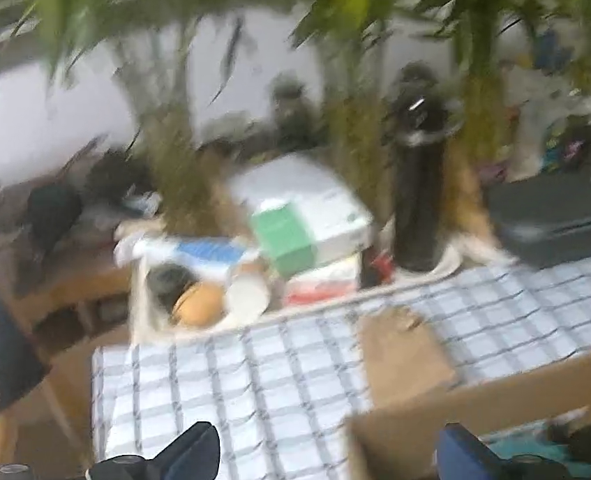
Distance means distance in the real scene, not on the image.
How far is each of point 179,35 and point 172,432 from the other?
472mm

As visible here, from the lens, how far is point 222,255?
688 millimetres

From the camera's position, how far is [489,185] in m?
0.724

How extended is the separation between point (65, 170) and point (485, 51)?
0.911m

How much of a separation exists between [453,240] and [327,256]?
7.91 inches

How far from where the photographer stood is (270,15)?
1.137 m

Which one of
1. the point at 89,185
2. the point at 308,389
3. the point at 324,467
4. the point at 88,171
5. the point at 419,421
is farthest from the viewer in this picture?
the point at 88,171

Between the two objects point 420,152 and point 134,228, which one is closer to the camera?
point 420,152

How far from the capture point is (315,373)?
553mm

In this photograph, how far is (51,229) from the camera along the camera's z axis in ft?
3.096

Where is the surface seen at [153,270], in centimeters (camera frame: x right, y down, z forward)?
(-19.0, 3.7, 67.2)

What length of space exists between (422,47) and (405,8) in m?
0.589

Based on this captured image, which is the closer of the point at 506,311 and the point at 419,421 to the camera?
the point at 419,421

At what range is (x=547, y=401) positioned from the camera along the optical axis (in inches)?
12.52

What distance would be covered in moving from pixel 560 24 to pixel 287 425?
1.179 meters

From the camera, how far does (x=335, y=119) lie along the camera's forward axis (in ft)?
2.368

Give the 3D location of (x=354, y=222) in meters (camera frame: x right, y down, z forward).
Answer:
(0.072, -0.023, 0.641)

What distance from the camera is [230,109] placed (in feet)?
3.972

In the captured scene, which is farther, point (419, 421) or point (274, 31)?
point (274, 31)

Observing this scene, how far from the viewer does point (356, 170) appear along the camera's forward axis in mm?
746

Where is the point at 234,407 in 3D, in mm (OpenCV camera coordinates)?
(-66, 175, 523)

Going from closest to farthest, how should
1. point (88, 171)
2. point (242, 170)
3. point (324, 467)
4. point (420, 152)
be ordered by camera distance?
point (324, 467)
point (420, 152)
point (242, 170)
point (88, 171)

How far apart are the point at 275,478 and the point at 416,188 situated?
0.376m
